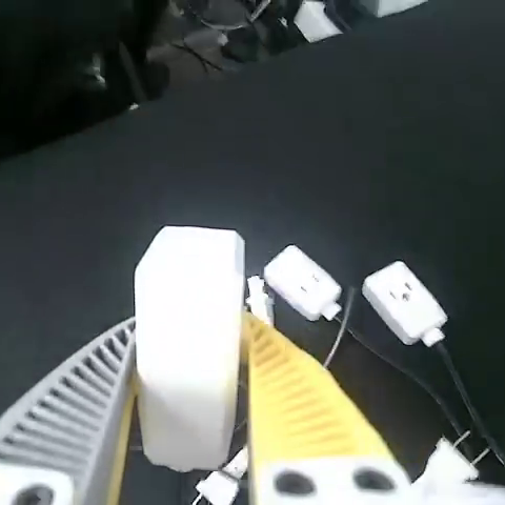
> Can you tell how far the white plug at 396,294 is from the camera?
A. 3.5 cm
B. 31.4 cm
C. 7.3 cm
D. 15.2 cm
B. 31.4 cm
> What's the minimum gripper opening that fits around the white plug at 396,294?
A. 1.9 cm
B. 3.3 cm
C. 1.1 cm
B. 3.3 cm
